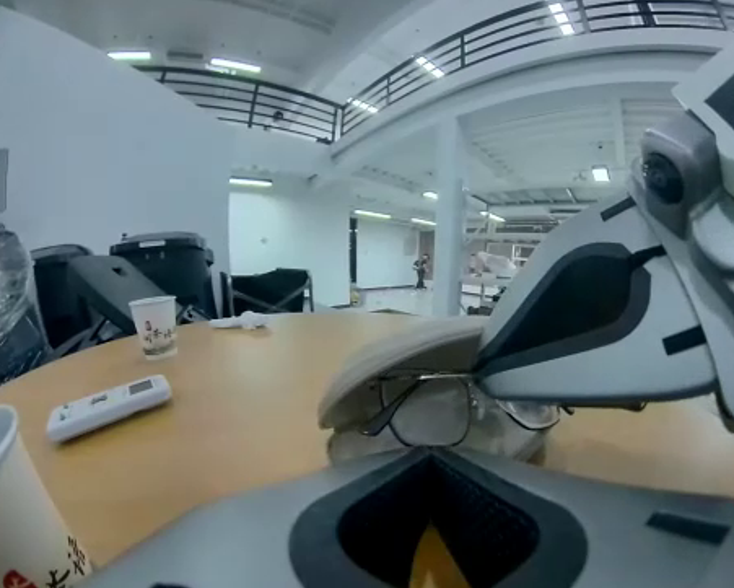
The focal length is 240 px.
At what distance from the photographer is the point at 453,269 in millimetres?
2261

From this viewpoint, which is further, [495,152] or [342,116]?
[342,116]

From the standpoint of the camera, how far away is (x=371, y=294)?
5211 millimetres

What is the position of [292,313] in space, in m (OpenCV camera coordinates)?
(-0.198, 0.049, 0.654)

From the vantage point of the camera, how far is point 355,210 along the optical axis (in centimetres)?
502.7

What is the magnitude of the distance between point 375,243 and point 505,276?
333.5 cm

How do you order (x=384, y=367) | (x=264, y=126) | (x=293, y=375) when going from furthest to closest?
(x=264, y=126), (x=293, y=375), (x=384, y=367)

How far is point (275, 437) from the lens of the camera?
0.572 feet

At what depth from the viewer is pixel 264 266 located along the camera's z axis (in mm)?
4449

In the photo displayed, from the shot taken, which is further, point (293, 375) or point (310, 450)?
point (293, 375)

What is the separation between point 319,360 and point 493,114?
2630 millimetres

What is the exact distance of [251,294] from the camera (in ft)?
4.90

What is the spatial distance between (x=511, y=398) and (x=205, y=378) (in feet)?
1.07

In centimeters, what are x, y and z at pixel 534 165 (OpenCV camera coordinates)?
(237.0, -201.3, 293.8)

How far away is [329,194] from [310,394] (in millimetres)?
5126

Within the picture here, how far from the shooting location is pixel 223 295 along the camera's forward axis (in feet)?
6.05

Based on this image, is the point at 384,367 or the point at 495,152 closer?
the point at 384,367

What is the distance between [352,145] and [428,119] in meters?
1.43

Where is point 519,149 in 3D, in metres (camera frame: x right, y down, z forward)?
(1.920, -2.016, 2.661)

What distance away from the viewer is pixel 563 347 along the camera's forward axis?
0.244 feet

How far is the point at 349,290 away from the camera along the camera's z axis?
17.433 feet

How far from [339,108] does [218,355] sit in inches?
181.45

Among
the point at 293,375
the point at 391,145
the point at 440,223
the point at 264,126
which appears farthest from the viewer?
the point at 264,126
